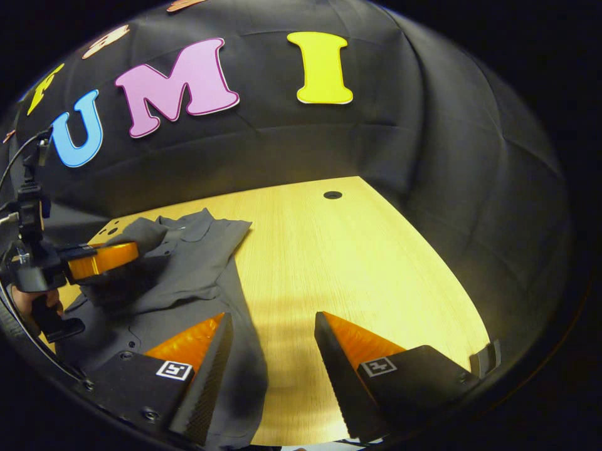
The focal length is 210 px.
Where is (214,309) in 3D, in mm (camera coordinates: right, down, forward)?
(-124, 143, 254)

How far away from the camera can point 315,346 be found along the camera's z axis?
0.658 feet

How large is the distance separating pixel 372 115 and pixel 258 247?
556mm

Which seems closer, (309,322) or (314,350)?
(314,350)

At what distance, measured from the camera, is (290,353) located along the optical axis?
194 mm

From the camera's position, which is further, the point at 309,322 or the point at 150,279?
the point at 150,279

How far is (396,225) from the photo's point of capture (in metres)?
0.393

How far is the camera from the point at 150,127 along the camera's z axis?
0.413m

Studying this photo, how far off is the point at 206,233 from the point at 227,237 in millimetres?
112

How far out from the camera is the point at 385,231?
380 mm

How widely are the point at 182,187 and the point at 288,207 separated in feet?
1.310

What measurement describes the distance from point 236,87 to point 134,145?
0.394 metres

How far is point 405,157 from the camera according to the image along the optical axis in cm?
58.8

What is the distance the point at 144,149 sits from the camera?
0.460m

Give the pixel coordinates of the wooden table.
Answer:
[366, 263]

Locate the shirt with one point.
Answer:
(190, 263)

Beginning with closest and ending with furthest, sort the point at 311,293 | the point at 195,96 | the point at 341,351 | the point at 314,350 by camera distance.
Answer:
1. the point at 341,351
2. the point at 314,350
3. the point at 311,293
4. the point at 195,96

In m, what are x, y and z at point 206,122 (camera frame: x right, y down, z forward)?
(-0.256, -0.344, 0.461)

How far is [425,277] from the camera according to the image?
263 mm
